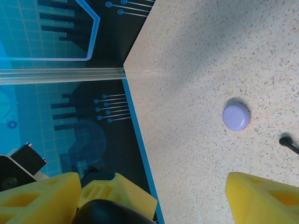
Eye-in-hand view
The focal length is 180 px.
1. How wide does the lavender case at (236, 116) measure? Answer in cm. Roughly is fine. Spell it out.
Five centimetres.
